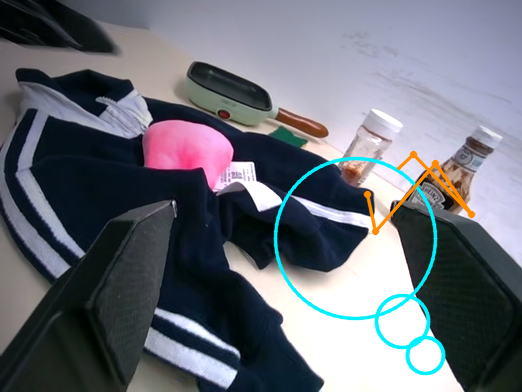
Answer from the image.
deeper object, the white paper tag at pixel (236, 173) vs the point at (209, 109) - the point at (209, 109)
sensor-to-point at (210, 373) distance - 17.6 centimeters
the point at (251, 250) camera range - 29.7 centimeters
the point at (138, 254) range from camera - 7.3 centimeters
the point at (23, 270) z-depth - 20.1 centimeters
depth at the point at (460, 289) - 6.9 centimeters
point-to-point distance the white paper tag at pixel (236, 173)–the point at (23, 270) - 22.3 centimeters
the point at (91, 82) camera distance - 35.8 centimeters
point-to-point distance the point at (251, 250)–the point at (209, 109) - 35.1 centimeters
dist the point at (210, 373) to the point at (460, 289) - 14.9 centimeters
